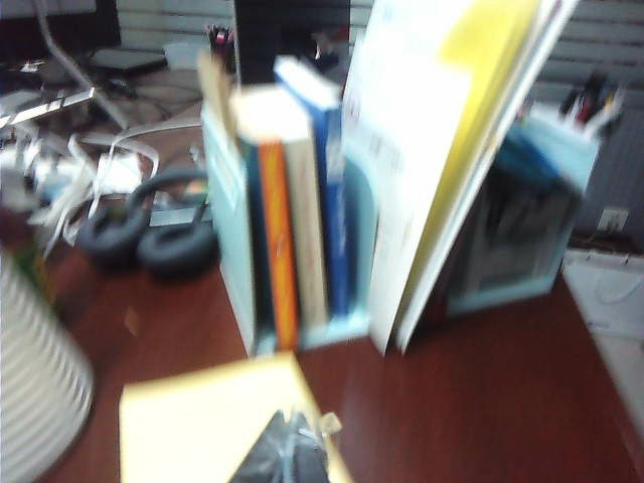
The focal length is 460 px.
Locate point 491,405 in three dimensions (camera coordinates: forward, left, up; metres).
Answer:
(0.389, -0.137, -0.138)

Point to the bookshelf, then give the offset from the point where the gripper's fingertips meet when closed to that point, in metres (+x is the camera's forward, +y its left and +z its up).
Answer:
(303,333), offset (0.350, 0.017, -0.051)

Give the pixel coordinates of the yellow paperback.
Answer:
(202, 424)

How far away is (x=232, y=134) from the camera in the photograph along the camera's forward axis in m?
0.35

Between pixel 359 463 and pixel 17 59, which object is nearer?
pixel 359 463

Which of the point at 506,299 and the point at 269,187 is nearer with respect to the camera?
the point at 269,187

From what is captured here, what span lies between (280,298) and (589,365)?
11.71 inches

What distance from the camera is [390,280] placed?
41.2cm

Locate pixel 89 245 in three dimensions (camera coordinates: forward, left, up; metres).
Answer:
(0.522, 0.274, -0.003)

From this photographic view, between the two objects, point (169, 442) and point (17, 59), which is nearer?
point (169, 442)

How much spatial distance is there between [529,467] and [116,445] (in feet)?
1.02

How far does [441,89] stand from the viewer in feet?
1.14

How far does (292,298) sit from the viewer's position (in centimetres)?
39.5

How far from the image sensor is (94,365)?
1.369 feet

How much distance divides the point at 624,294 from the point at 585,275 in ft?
0.49

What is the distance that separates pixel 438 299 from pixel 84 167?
2.060 feet

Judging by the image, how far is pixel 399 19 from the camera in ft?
1.37

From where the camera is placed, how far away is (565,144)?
47.0 centimetres

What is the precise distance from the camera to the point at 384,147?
40.0 centimetres
